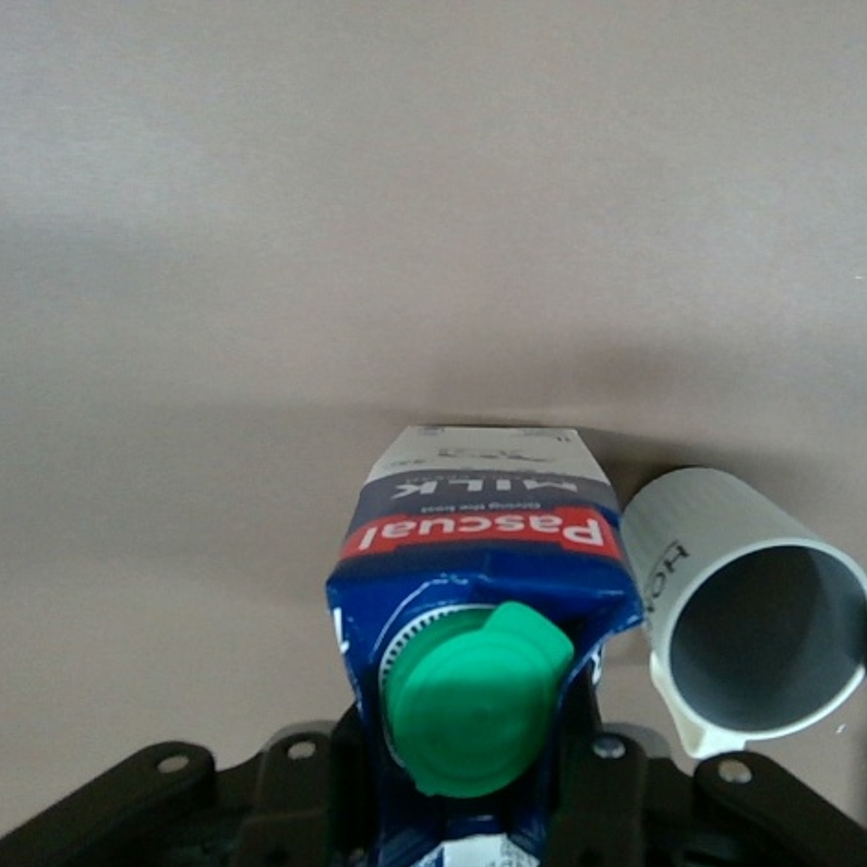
Query: What distance is the green cap located at (475, 698) from the camera at?
[1] 85 mm [2] 122 mm [3] 59 mm
Result: 2
Query: Give me the width of the green cap located at (475, 698), please.
[1] 101 mm [2] 30 mm [3] 55 mm [4] 16 mm
Result: 2
Query: Give me the direct distance from the green cap located at (475, 698) to the milk located at (486, 552).
[1] 27 mm [2] 12 mm [3] 3 mm [4] 6 mm
Result: 1
Query: Can you tell how far the milk located at (486, 552) is from the camera?
[1] 13 mm [2] 136 mm [3] 63 mm [4] 29 mm
Result: 2
